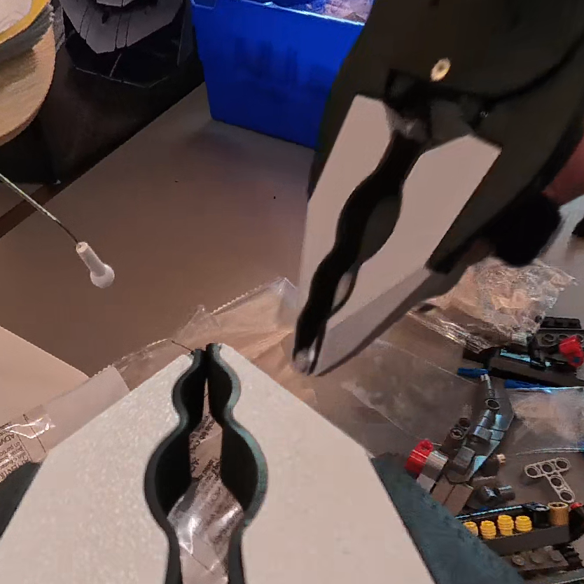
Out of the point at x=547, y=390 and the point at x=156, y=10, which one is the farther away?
The point at x=156, y=10.

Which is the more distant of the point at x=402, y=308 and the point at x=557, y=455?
The point at x=557, y=455.

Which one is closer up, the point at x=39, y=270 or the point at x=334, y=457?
The point at x=334, y=457.

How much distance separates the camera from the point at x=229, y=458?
100 mm.

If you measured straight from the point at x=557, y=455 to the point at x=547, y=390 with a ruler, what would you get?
37 mm.

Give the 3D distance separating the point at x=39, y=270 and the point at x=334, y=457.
360 mm.

